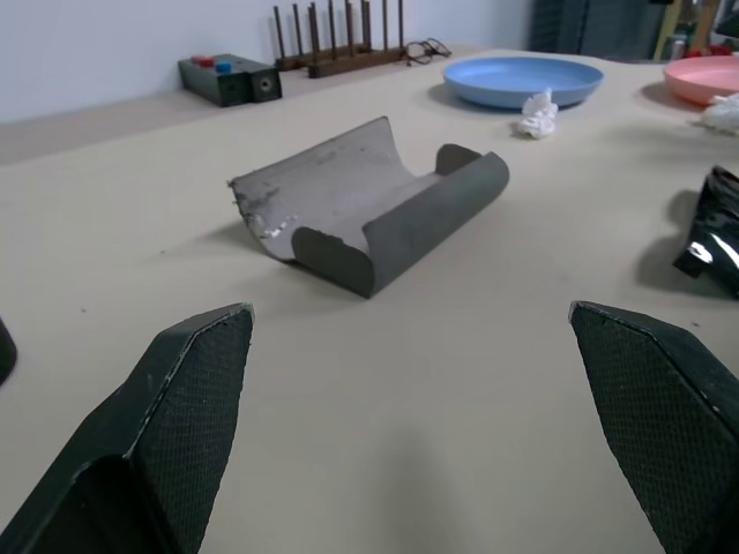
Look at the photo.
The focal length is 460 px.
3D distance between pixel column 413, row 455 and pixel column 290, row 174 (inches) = 8.0
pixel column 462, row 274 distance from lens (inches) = 9.5
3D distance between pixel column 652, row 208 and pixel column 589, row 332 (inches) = 9.9
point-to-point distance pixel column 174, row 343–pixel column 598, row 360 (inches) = 3.1
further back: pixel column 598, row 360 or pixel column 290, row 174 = pixel column 290, row 174
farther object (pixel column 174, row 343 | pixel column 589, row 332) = pixel column 589, row 332
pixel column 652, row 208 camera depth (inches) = 11.5
